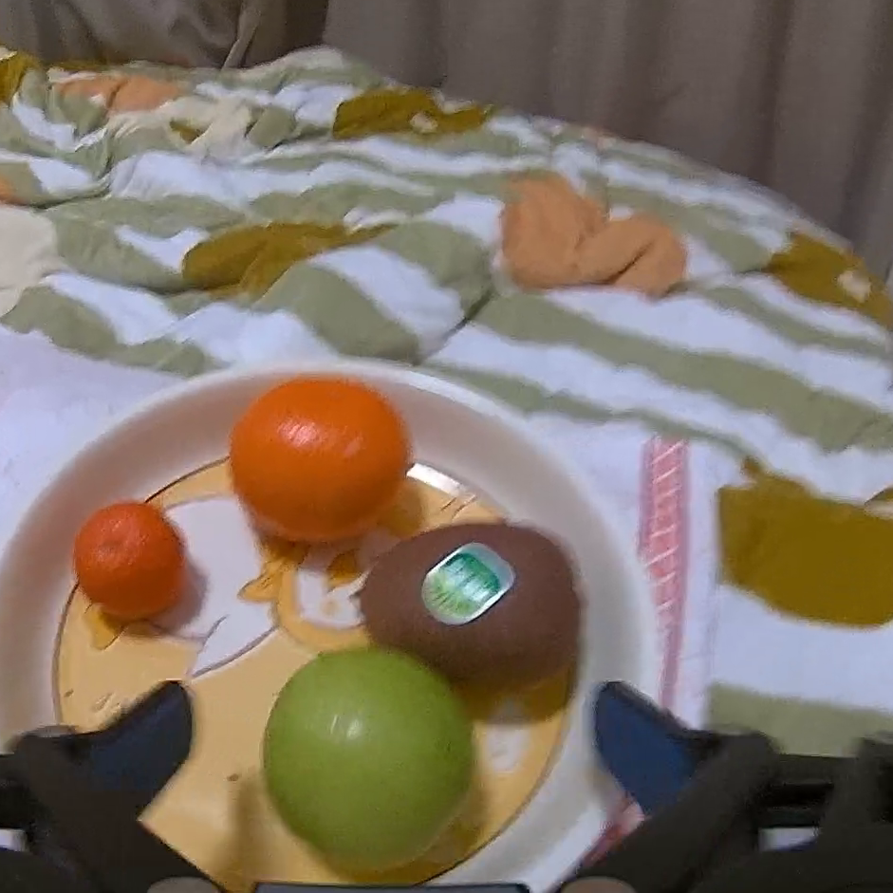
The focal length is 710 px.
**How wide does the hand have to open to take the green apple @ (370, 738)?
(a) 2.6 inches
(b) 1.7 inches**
(b) 1.7 inches

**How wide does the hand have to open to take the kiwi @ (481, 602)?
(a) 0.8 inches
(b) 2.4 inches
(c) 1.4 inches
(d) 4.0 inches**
(b) 2.4 inches

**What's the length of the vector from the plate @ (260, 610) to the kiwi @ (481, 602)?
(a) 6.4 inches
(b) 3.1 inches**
(b) 3.1 inches

